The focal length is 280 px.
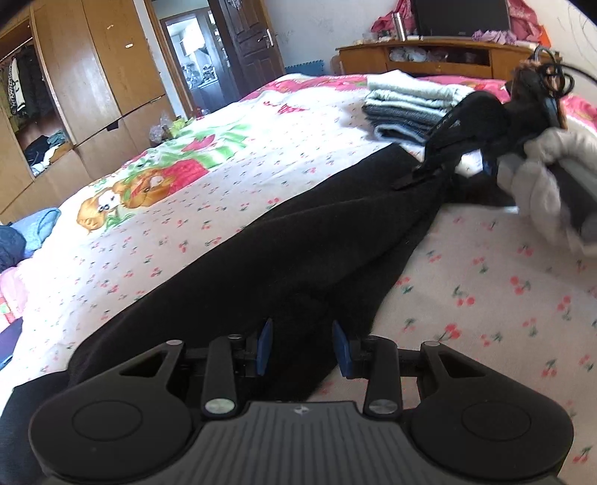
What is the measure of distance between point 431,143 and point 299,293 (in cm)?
18.2

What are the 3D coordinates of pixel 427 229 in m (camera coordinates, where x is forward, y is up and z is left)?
(0.220, 0.024, -0.109)

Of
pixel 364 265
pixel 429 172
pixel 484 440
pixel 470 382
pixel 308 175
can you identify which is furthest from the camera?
pixel 308 175

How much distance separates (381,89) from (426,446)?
519 mm

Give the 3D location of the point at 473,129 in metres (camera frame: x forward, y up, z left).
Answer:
(0.184, 0.109, -0.147)

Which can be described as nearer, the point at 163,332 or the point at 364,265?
the point at 163,332

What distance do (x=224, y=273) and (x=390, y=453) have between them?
15.2 centimetres

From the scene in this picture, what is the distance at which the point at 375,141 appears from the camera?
432 mm

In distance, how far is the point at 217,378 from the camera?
0.231 ft

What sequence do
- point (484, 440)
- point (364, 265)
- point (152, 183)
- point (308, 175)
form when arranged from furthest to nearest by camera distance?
1. point (152, 183)
2. point (308, 175)
3. point (364, 265)
4. point (484, 440)

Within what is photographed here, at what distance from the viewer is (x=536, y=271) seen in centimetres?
14.8

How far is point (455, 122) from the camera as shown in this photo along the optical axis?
196mm

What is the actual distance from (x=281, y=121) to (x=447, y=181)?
0.493m

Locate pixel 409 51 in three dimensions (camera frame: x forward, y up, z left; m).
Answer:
(1.123, 1.129, -0.599)

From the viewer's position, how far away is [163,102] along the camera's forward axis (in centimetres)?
175.1

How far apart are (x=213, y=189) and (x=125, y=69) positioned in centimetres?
204.1

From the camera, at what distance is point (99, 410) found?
47 millimetres

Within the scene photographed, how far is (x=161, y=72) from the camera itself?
186.8cm

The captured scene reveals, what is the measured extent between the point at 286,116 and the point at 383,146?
34.6 cm

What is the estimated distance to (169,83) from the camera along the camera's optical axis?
1.999 m

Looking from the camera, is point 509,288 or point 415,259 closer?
point 509,288

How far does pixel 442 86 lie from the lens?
326mm

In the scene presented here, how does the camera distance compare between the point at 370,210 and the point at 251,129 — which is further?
the point at 251,129
